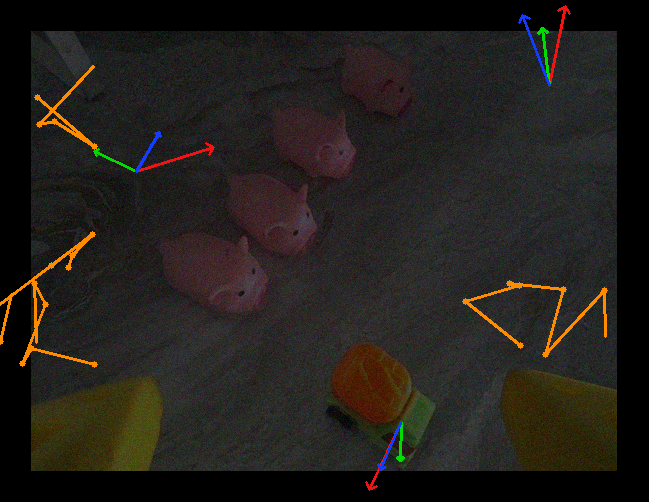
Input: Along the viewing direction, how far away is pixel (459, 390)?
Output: 19 cm
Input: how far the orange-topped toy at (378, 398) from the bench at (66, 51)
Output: 22 cm
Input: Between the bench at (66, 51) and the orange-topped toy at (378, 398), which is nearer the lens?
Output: the orange-topped toy
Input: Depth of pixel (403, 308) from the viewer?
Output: 20 cm
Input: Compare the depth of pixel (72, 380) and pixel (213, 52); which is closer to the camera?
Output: pixel (72, 380)
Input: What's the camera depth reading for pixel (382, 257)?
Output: 21 cm
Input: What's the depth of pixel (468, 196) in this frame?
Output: 23 cm
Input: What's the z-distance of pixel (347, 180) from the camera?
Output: 22 cm
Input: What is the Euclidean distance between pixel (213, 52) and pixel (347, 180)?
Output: 12 cm
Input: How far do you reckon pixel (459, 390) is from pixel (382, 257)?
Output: 8 cm
